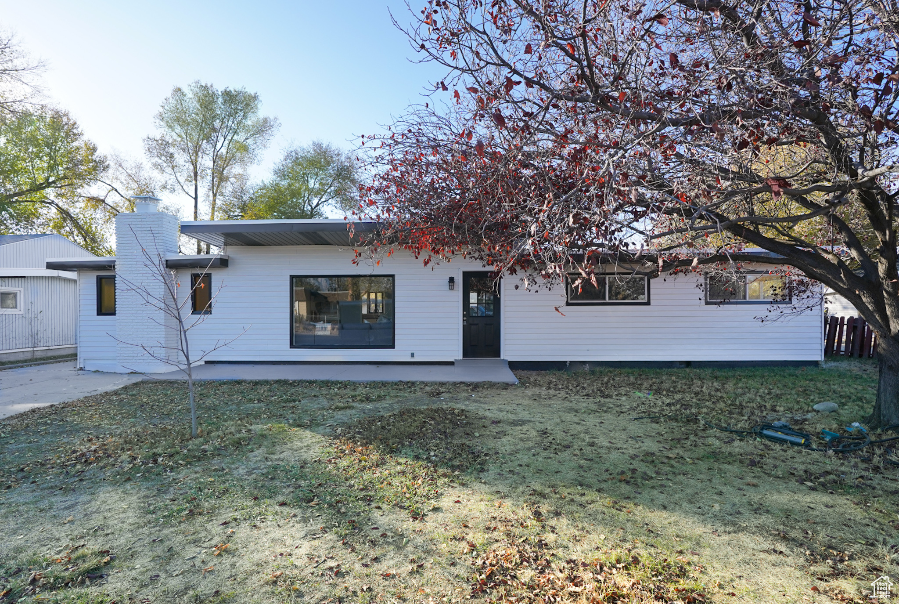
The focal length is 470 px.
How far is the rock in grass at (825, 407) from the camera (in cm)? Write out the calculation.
Edges: (812, 406), (838, 406)
Real size ~ 34.7 cm
Apparent size = 838 - 812 = 26 px
Distance = focal length * real size / apparent size = 470 * 34.7 / 26 = 627.3 cm
